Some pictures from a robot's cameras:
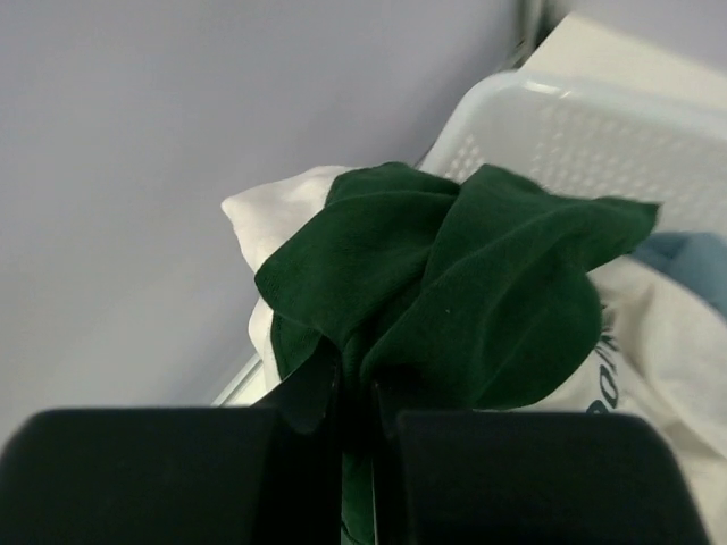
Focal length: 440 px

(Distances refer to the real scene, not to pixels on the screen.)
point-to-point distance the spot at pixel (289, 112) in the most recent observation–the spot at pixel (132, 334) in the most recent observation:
19.7 centimeters.
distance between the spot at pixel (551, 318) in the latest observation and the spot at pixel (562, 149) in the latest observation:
24.3 centimeters.
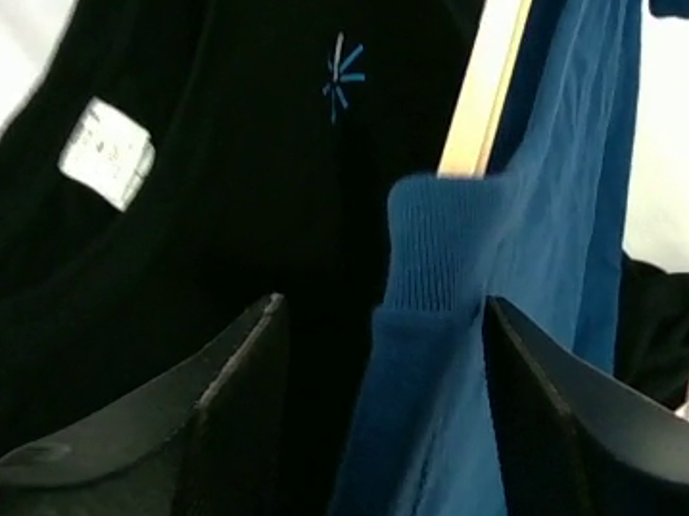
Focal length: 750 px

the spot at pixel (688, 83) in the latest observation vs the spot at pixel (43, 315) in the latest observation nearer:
The spot at pixel (43, 315) in the latest observation.
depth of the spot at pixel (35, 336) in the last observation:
23.6 centimeters.
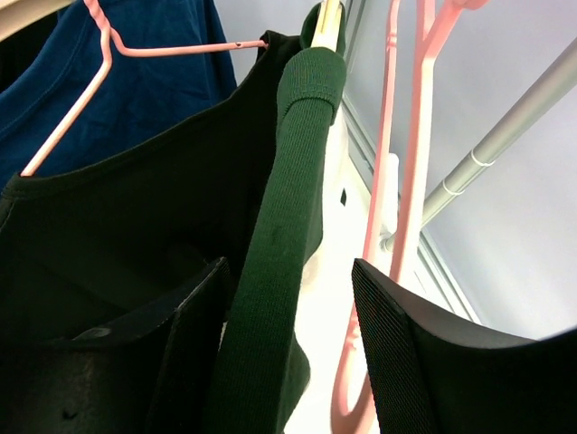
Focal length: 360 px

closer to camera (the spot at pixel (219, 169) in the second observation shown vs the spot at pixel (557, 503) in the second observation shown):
The spot at pixel (557, 503) in the second observation shown.
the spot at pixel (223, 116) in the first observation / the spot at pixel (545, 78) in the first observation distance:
22.3 centimeters.
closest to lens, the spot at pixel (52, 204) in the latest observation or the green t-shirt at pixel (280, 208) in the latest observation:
The green t-shirt at pixel (280, 208) in the latest observation.
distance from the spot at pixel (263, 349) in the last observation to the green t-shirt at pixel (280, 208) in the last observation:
4.6 centimeters.
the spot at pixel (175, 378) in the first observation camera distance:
39.6 centimeters.
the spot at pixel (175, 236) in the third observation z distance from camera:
30.4 centimeters.
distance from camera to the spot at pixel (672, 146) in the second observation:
56.5 centimeters.
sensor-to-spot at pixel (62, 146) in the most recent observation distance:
26.3 centimeters.
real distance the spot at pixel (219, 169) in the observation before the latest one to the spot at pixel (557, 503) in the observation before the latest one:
24.5 centimeters.
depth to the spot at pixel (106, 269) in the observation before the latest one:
25.9 centimeters.
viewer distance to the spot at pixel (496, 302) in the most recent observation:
55.1 centimeters.
